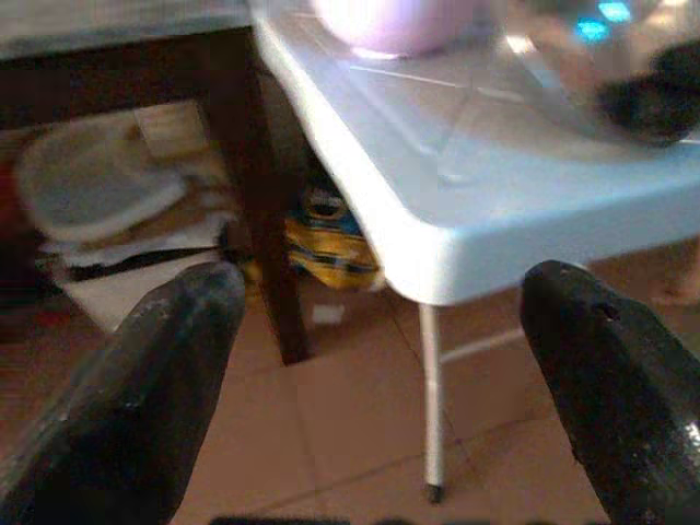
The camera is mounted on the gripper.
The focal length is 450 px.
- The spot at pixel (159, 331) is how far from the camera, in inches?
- Its depth is about 2.7in.
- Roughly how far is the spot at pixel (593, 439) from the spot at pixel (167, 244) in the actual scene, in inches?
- My estimate is 35.3in.
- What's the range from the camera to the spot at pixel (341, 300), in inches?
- It's about 41.1in away.
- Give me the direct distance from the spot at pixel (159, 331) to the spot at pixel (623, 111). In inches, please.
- 8.1in or so.
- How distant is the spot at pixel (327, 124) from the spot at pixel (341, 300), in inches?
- Roughly 30.9in in a straight line.
